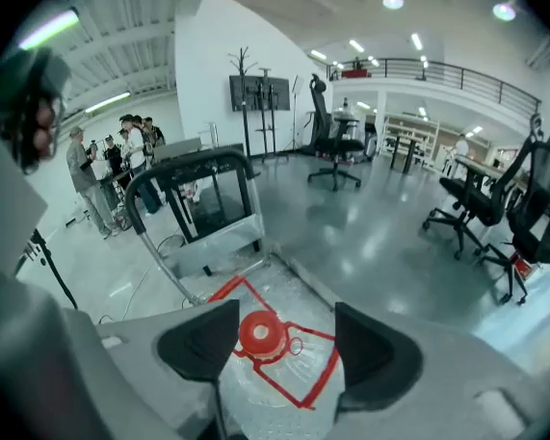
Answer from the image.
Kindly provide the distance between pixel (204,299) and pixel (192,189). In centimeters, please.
120.6 centimeters.

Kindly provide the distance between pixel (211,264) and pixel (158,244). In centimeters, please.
84.0 centimeters.

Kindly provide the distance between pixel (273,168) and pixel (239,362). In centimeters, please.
240.4 centimeters.

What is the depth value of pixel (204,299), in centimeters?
67.9 centimeters.

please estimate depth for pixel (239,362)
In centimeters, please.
44.5 centimeters.

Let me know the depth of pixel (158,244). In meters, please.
1.416 meters.

